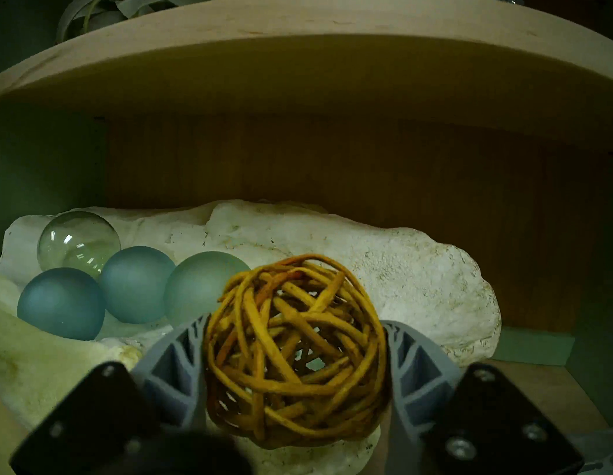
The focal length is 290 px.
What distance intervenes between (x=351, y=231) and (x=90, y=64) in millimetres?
268

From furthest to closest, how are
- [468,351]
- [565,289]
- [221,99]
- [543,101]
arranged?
[565,289], [221,99], [543,101], [468,351]

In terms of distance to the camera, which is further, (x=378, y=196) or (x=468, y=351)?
(x=378, y=196)

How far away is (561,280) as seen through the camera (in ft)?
1.25

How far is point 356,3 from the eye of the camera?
14.2 cm

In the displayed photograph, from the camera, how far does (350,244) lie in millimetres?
273

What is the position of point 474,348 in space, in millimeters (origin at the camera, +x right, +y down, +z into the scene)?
(109, 71, 173)

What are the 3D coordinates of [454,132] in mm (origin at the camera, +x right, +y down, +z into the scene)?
(207, -147, 382)

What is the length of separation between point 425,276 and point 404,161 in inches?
9.08

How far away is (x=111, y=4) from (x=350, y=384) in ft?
1.24

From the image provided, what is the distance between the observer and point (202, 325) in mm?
99

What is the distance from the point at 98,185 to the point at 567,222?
2.638 feet

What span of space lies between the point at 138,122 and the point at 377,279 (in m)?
0.51

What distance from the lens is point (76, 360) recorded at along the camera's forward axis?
0.20 m

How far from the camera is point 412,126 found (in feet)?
1.29

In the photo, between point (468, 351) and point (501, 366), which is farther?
point (501, 366)

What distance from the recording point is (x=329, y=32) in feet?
0.49

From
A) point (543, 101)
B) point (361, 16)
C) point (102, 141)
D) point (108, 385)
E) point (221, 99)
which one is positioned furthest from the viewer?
point (102, 141)

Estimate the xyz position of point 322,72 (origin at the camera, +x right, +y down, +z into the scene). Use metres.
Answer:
(0.013, -0.130, 0.215)

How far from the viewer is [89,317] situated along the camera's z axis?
0.26 metres

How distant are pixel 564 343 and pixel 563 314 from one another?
0.05 metres

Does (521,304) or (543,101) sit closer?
(543,101)

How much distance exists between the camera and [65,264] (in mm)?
315
